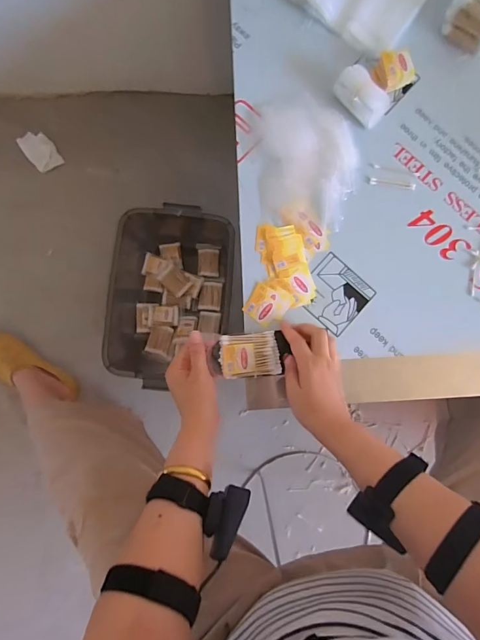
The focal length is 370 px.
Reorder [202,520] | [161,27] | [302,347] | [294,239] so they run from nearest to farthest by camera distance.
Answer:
1. [202,520]
2. [302,347]
3. [294,239]
4. [161,27]

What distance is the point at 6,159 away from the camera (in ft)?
3.810

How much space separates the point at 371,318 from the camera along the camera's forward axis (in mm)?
540

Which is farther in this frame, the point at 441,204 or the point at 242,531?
the point at 242,531

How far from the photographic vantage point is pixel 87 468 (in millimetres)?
598

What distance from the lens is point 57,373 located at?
3.117 feet

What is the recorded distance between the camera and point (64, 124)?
3.335ft

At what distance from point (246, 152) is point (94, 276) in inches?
23.56

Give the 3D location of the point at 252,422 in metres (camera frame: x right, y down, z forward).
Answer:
(0.035, 0.264, 0.991)

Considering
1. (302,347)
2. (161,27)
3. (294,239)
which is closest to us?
(302,347)

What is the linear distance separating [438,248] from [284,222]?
241mm

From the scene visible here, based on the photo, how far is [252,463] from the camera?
98.6 cm

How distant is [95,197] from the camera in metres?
0.971

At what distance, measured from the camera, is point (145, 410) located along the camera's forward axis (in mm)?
970

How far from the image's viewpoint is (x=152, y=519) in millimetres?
388

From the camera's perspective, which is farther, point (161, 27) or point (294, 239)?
point (161, 27)

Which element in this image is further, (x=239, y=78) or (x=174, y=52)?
(x=174, y=52)

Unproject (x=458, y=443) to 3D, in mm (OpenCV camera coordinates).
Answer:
(373, 208, 622)

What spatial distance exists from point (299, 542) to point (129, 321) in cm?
70.1

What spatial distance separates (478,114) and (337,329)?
41.6 cm

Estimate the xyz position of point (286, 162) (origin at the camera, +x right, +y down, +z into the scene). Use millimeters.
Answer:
(70, -239, 547)

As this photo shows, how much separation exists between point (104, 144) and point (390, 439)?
1083mm

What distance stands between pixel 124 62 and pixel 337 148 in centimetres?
81.7
